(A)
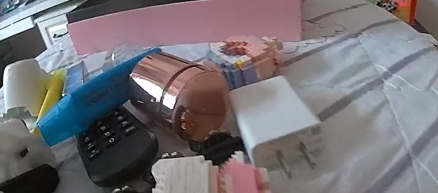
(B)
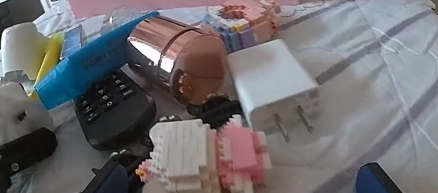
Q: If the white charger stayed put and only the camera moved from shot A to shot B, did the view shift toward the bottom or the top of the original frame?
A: the bottom
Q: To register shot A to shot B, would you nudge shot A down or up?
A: up
